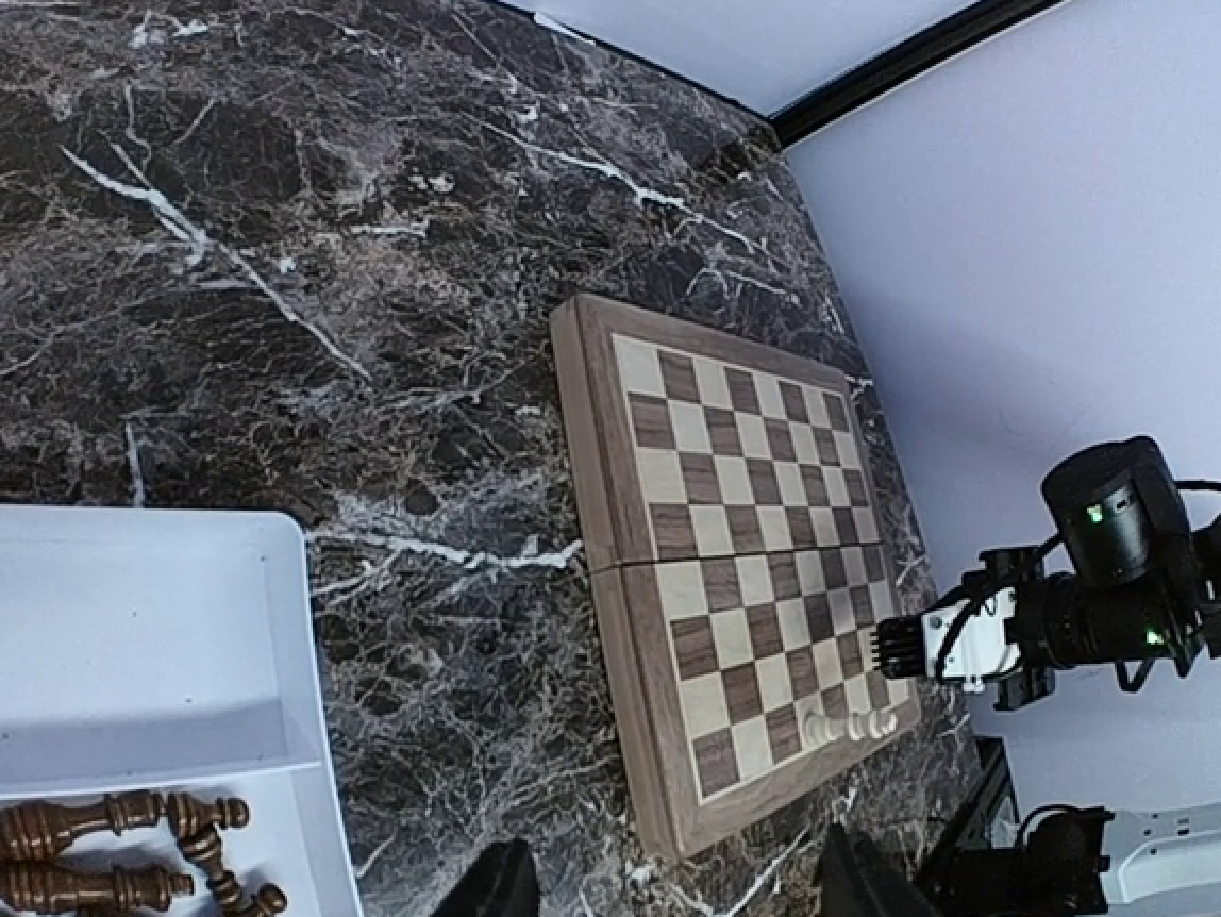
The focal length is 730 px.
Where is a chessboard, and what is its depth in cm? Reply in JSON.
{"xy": [739, 564], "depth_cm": 40.1}
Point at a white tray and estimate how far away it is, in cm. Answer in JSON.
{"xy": [158, 652], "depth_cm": 19.7}
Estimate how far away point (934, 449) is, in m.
0.731
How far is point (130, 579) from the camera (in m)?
0.197
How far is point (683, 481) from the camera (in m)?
0.386
